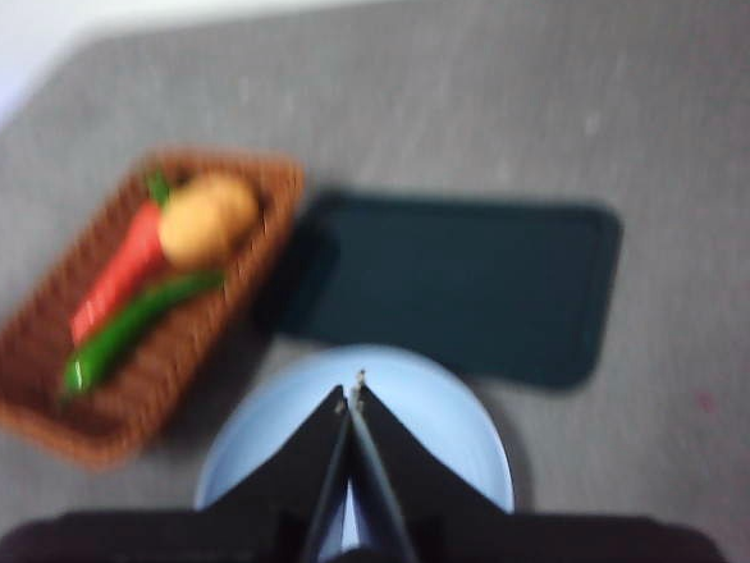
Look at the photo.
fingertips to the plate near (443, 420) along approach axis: 0.209 meters.
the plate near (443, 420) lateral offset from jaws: Right 0.062 meters.
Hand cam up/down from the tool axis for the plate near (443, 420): Down.
